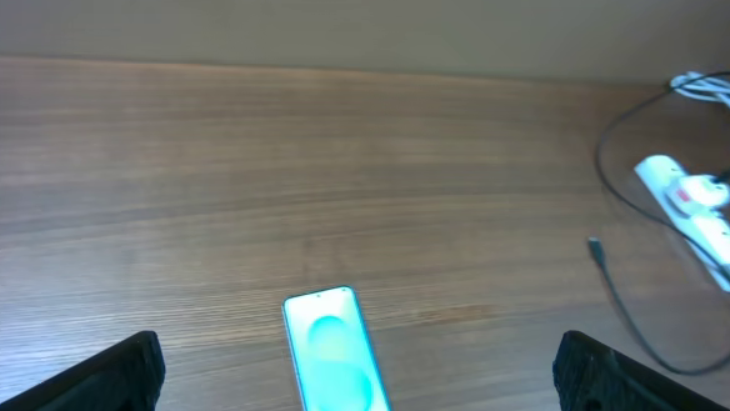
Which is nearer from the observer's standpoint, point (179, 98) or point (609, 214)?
point (179, 98)

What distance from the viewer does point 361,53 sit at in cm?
58.6

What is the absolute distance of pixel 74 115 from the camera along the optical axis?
1.507 ft

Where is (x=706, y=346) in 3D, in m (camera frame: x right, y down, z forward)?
(0.388, 0.160, 0.456)

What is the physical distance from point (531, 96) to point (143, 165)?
569mm

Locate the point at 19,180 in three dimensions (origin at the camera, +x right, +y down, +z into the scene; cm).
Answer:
(-34.9, -2.5, 40.3)

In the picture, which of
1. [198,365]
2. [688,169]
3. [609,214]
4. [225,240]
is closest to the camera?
[198,365]

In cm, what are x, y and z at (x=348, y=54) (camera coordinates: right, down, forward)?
(-2.4, -21.7, 58.4)

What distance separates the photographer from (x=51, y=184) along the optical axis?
408 millimetres

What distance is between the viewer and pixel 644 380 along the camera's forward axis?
0.227ft

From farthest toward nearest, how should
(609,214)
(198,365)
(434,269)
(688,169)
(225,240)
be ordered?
(688,169) → (609,214) → (434,269) → (225,240) → (198,365)

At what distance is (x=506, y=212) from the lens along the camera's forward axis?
0.506m

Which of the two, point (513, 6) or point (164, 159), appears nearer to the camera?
point (164, 159)

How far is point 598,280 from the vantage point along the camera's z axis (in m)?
0.476

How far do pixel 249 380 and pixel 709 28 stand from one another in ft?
2.835

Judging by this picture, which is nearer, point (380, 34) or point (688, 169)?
point (380, 34)

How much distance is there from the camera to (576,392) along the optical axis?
8.7cm

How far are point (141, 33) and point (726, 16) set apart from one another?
879 mm

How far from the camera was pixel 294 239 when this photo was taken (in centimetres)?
42.8

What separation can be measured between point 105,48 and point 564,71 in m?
0.694

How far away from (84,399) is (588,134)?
70.0cm

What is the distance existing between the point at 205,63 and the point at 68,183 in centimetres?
23.6

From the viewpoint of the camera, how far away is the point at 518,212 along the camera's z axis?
0.509 meters
